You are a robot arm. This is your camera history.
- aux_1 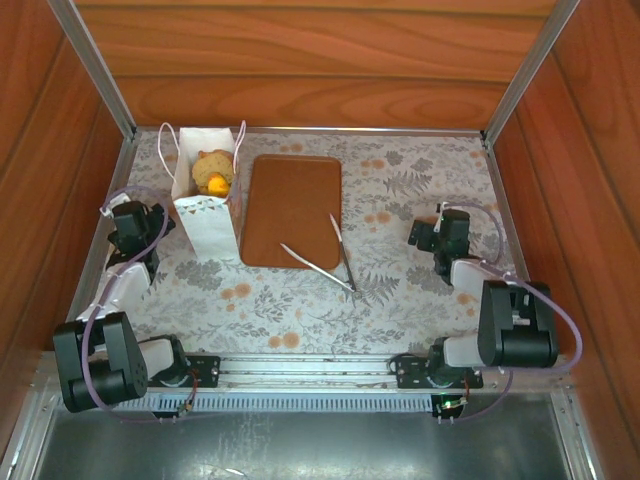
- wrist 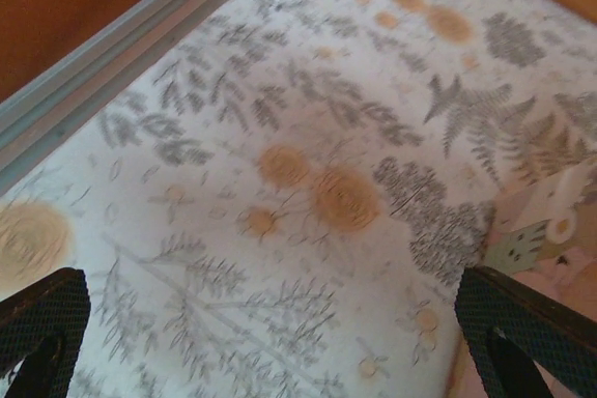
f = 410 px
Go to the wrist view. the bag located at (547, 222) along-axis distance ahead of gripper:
9 cm.
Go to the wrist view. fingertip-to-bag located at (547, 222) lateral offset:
14 cm right.
